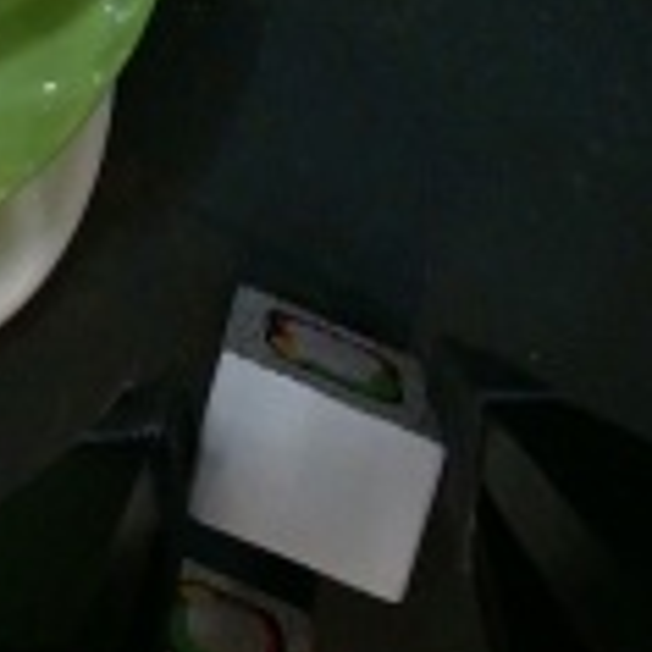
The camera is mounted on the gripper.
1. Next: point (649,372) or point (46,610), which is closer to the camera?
Point (46,610)
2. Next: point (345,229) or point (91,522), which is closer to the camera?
Point (91,522)
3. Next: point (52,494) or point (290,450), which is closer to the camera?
Point (52,494)
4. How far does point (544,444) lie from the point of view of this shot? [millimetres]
106 mm
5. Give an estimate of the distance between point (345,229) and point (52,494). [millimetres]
86 mm
